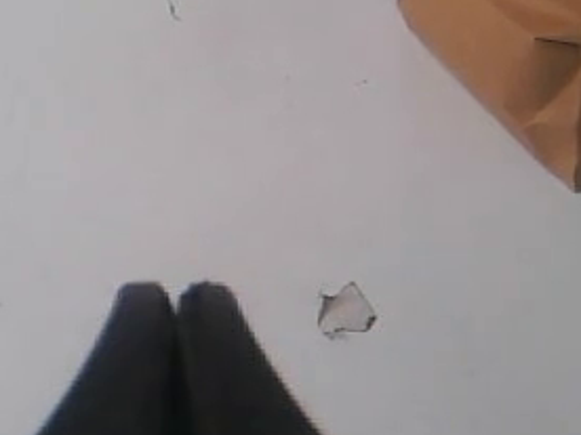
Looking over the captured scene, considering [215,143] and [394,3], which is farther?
[394,3]

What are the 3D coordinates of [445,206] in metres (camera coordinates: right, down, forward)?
(0.061, -0.005, 0.427)

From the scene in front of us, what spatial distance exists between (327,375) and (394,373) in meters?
0.02

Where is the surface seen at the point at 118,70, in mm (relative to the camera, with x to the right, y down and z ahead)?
(-84, -72, 504)

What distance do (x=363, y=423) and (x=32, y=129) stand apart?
0.704ft

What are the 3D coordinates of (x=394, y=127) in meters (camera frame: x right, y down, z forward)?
(0.045, -0.040, 0.459)

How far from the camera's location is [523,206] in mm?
423

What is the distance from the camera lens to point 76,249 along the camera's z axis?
42.8 centimetres

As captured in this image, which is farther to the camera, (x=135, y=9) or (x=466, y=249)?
(x=135, y=9)

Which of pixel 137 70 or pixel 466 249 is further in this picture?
pixel 137 70

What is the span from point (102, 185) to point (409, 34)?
16.5cm

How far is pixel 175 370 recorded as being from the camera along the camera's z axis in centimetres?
9.7

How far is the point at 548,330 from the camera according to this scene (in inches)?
15.12

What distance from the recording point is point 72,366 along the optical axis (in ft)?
1.28

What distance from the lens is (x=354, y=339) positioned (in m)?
0.39

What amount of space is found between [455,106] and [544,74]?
0.08m

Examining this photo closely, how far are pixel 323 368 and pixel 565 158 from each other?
123 millimetres

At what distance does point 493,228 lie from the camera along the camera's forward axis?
1.369ft

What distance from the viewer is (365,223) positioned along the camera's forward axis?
0.42 meters

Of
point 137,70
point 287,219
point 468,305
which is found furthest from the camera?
point 137,70

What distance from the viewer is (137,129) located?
47.3cm

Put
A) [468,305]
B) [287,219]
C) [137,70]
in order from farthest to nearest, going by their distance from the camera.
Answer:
[137,70] > [287,219] > [468,305]
